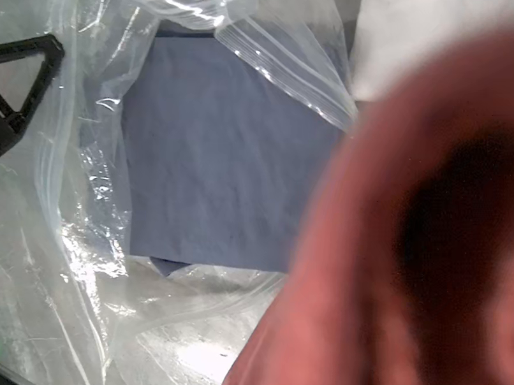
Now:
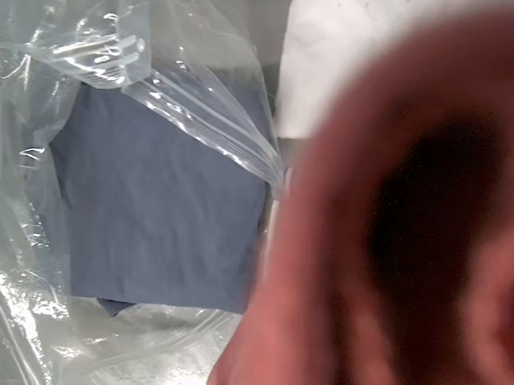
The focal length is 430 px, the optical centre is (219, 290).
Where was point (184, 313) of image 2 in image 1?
[239, 276]
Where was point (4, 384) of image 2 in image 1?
[45, 342]
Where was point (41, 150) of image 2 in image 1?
[117, 101]
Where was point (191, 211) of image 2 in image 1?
[258, 171]
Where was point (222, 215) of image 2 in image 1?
[290, 175]
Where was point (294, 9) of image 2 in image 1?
out of view
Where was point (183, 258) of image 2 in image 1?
[246, 219]
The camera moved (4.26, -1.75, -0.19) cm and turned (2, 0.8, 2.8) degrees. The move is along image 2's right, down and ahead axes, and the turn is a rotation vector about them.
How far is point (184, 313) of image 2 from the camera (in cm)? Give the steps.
Match in image 1: (239, 276)
Lens distortion: small
Without the rotation = (239, 276) rotated by (-2, -0.8, -2.8) degrees = (233, 290)
Shift in x = 233 − 184 = 49 px
Pixels from centre = 233 − 219 = 14 px
Depth = (focal length × move right − pixels from centre × move ahead) ÷ shift = (430 × 4.26 − 14 × (-0.19)) ÷ 49 = (1831.8 − (-2.66)) ÷ 49 = 1834.46 ÷ 49 = 37.4 cm
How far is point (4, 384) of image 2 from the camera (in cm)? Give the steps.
Match in image 1: (45, 342)
Lens distortion: small, but non-square pixels can throw off triangulation
Depth by eye ≈ 48.7 cm
